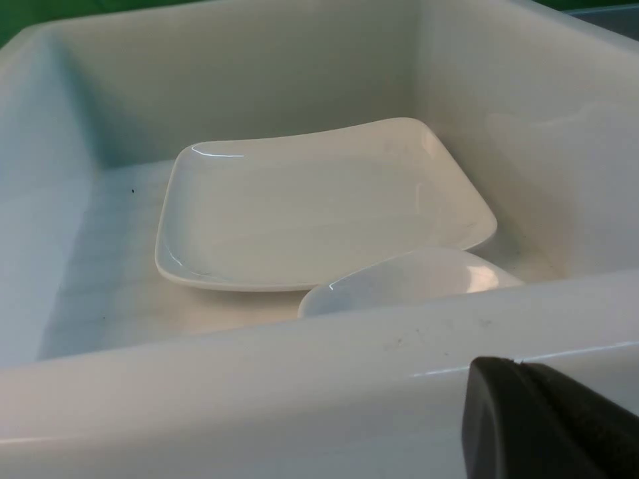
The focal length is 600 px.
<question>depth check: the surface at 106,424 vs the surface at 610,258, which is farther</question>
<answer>surface at 610,258</answer>
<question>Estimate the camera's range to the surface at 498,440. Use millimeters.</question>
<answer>90</answer>
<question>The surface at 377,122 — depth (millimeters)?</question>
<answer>596</answer>
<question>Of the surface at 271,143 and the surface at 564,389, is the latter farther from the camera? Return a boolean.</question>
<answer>False</answer>
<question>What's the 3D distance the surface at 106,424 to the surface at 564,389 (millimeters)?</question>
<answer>95</answer>
